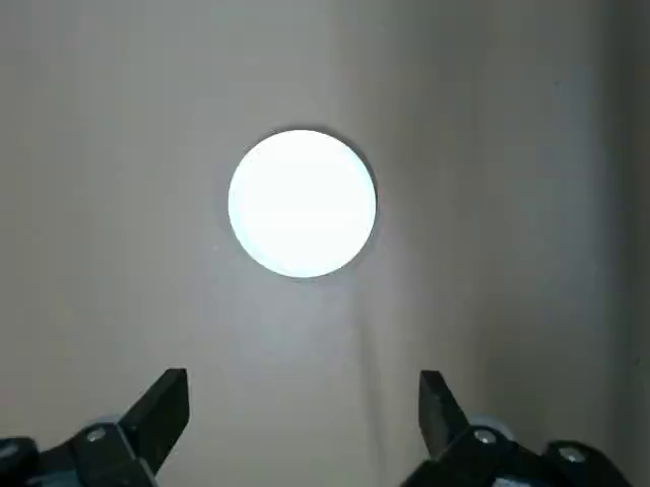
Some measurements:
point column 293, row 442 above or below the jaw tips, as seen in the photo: below
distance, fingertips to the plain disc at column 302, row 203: 36.4cm
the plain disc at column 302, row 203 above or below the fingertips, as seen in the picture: above
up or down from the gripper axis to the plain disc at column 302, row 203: up
